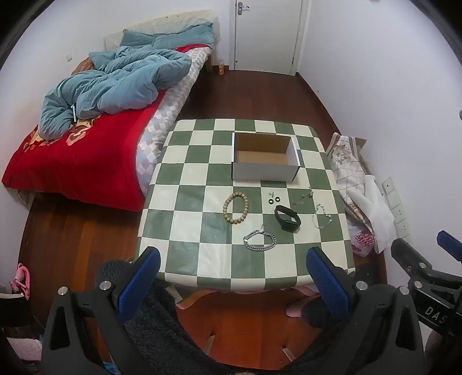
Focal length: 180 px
### If we cropped this photo down to only its right half, would the part of the red cover near (89,166) still be in it?
no

### Which of the image's two halves, right or left, should you print if you want the part of the red cover near (89,166) in the print?
left

